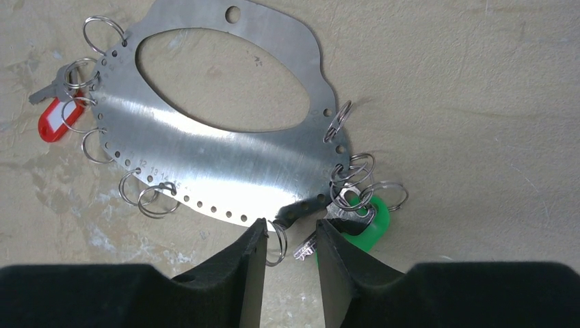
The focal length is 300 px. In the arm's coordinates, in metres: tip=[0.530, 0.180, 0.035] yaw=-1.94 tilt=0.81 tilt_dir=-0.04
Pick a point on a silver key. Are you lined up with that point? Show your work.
Silver key: at (55, 90)
Going straight down, the gripper lands at: (299, 215)
Error right in the image ≈ -0.176 m
Error up in the image ≈ 0.076 m
Image right, in the arm's axes = (cos(yaw), sin(yaw)) = (cos(-1.94), sin(-1.94)) = (-0.361, -0.933)
Image up, in the arm's axes = (-sin(yaw), cos(yaw)) = (0.933, -0.361)
Move = error right × image right + error up × image up = -0.176 × (-0.361, -0.933) + 0.076 × (0.933, -0.361) = (0.134, 0.137) m
Goal = tip + move = (0.530, 0.180) + (0.134, 0.137) = (0.664, 0.317) m
Distance to move = √(0.134² + 0.137²) = 0.192 m
Lined up (within 0.02 m)? 0.192 ≥ 0.02, so no
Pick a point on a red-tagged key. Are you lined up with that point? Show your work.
Red-tagged key: at (53, 129)
Going straight down, the gripper lands at: (299, 215)
Error right in the image ≈ -0.178 m
Error up in the image ≈ 0.049 m
Image right, in the arm's axes = (cos(yaw), sin(yaw)) = (cos(-1.94), sin(-1.94)) = (-0.361, -0.933)
Image up, in the arm's axes = (-sin(yaw), cos(yaw)) = (0.933, -0.361)
Move = error right × image right + error up × image up = -0.178 × (-0.361, -0.933) + 0.049 × (0.933, -0.361) = (0.110, 0.148) m
Goal = tip + move = (0.530, 0.180) + (0.110, 0.148) = (0.640, 0.328) m
Distance to move = √(0.110² + 0.148²) = 0.184 m
Lined up (within 0.02 m)? 0.184 ≥ 0.02, so no
